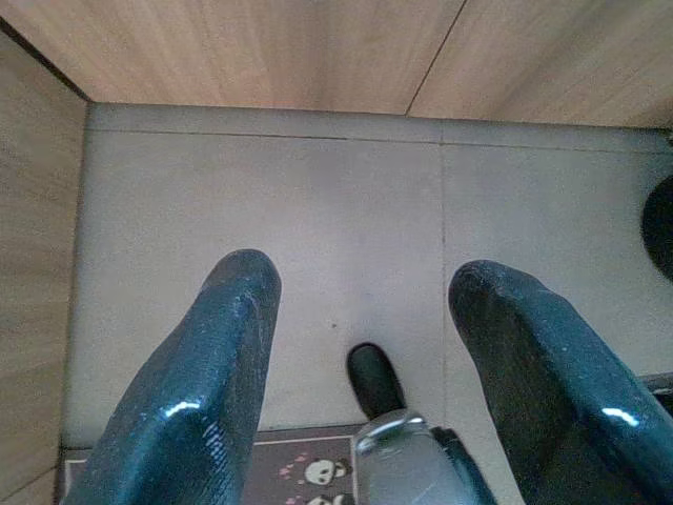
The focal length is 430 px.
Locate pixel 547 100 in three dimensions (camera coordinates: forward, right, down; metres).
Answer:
(0.621, 0.304, -0.210)

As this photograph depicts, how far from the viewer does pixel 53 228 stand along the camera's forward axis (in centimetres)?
59.0

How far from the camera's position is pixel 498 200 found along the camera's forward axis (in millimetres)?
717

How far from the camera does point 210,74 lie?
566 mm

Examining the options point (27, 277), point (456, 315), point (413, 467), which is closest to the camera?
point (456, 315)

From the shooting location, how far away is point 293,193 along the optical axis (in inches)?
27.08

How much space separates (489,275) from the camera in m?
0.087

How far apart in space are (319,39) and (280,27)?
47mm

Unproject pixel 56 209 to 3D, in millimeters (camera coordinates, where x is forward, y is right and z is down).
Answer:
(596, -398, -48)

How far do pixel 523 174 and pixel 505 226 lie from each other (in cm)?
9.6

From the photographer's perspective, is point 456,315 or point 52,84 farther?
point 52,84

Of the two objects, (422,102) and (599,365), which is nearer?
(599,365)

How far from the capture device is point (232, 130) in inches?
27.06

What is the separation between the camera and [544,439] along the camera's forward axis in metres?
0.065

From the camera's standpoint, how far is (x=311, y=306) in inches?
26.54

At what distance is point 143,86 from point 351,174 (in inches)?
13.06

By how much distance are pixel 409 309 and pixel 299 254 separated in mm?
199

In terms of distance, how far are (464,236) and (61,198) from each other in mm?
614

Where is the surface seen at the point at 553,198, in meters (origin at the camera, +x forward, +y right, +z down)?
(0.725, 0.367, -0.078)

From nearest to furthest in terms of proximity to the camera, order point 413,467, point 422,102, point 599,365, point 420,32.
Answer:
point 599,365, point 413,467, point 420,32, point 422,102

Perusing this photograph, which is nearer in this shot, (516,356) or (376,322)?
(516,356)

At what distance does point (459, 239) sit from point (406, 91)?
254 mm

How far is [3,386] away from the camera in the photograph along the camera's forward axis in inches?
19.95
